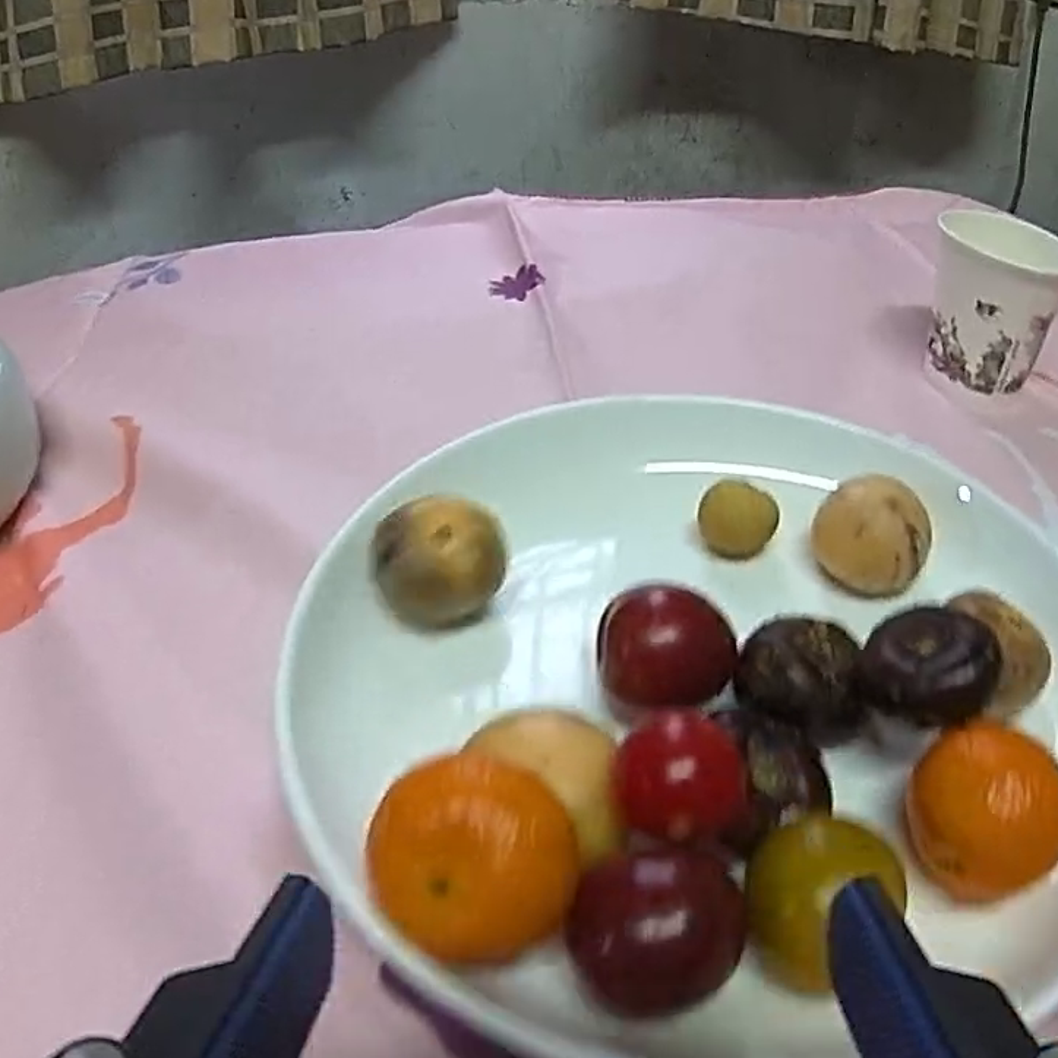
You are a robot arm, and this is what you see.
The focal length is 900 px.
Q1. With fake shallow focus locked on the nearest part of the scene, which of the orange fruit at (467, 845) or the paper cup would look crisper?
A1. The orange fruit

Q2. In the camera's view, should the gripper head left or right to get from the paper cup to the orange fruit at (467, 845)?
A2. Left

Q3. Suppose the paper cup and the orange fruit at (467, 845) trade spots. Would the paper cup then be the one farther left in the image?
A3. Yes

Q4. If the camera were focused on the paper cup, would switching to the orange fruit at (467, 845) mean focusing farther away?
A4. No

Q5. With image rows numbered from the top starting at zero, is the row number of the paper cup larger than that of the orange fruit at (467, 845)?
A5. No

